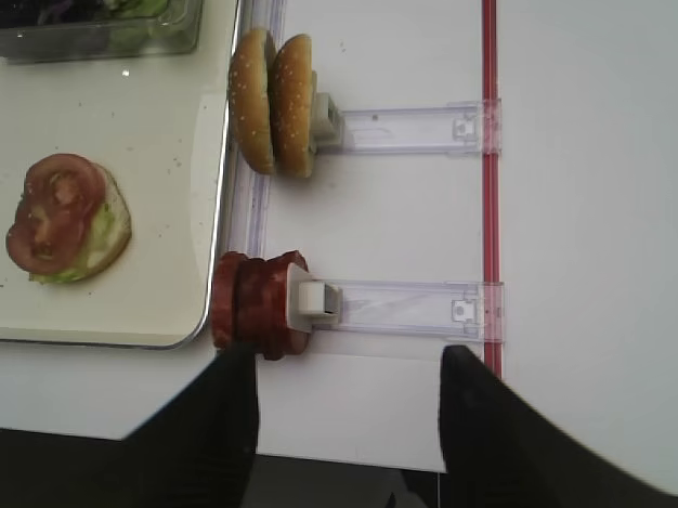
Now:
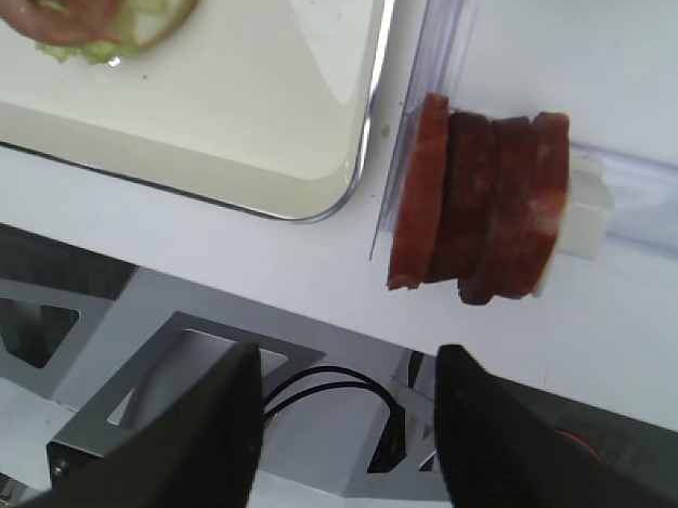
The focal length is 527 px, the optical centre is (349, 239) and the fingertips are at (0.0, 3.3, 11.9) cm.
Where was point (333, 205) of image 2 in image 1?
[195, 330]
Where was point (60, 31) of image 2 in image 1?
[45, 266]
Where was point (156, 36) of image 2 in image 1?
[99, 263]
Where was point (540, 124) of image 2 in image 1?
[283, 256]
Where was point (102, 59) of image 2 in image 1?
[67, 279]
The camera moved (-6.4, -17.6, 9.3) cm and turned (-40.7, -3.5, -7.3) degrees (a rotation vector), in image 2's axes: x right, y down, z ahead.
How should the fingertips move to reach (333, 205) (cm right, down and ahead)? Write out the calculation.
Same point in image 1: (195, 330)
Lens distortion: small
Corrected for the turn = (195, 330) rotated by (40.7, 3.5, 7.3) degrees = (224, -97)
Shift in y = -97 - 205 = -302 px
Pixels from centre = -97 - 239 = -336 px
Depth = (focal length · move down - pixels from centre · move ahead) / shift = (527 · (-17.6) - (-336) · 9.3) / (-302) = (-9275.2 - (-3124.8)) / (-302) = -6150.4 / (-302) = 20.4 cm
Right of the camera = (x - centre x) · depth / focal length = (333 - 349) · 20.4 / 527 = -0.6 cm
Down from the camera = (y - centre y) · depth / focal length = (205 - 239) · 20.4 / 527 = -1.3 cm
From the fingertips = (right, down, depth) - fingertips = (-0.6, -1.3, 20.4) - (0.0, 3.3, 11.9) = (-0.6, -4.6, 8.5) cm
Between the fingers? no
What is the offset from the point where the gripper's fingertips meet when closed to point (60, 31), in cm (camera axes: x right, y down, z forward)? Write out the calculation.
Same point in image 1: (45, 266)
Lens distortion: small
Corrected for the turn = (45, 266) rotated by (40.7, 3.5, 7.3) degrees = (34, -215)
Shift in y = -215 - 31 = -246 px
Pixels from centre = -215 - 239 = -454 px
Depth = (focal length · move down - pixels from centre · move ahead) / shift = (527 · (-17.6) - (-454) · 9.3) / (-246) = (-9275.2 - (-4222.2)) / (-246) = -5053 / (-246) = 20.5 cm
Right of the camera ≈ -11.1 cm
Down from the camera ≈ -8.0 cm
From the fingertips = (right, down, depth) - fingertips = (-11.1, -8.0, 20.5) - (0.0, 3.3, 11.9) = (-11.1, -11.3, 8.6) cm
Between the fingers? no
